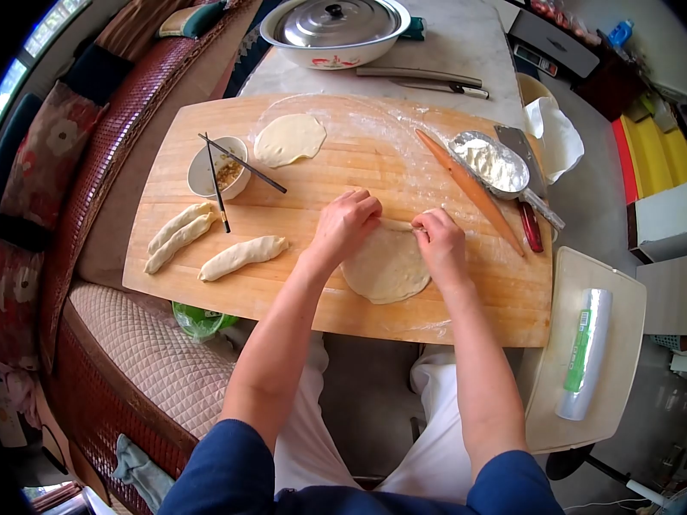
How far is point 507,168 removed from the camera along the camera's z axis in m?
0.441

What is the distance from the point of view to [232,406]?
0.850 feet

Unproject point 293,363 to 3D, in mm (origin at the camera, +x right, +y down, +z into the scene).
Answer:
(-68, 140, 328)

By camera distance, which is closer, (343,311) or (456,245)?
(456,245)

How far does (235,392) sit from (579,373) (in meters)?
0.644

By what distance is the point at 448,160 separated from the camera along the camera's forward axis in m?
0.436

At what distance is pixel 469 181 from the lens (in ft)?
1.397

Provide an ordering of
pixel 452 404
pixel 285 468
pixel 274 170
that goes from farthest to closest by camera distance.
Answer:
1. pixel 274 170
2. pixel 452 404
3. pixel 285 468

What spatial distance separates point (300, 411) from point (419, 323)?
242 mm

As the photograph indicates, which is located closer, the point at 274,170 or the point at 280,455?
the point at 280,455

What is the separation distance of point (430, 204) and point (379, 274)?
0.523 ft

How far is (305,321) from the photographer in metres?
0.351

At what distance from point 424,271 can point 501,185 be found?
246 millimetres

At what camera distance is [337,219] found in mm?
378

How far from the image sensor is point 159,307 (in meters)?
0.750

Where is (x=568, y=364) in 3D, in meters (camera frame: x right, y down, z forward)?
(0.513, 0.241, 0.404)

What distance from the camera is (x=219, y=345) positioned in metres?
0.724

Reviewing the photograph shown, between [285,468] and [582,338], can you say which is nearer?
[285,468]

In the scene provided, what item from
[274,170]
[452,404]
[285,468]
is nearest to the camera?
[285,468]

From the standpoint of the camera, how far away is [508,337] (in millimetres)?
398

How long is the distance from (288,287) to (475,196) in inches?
14.08

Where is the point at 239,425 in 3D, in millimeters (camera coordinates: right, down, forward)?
(-114, 176, 224)

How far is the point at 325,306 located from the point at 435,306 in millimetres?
184
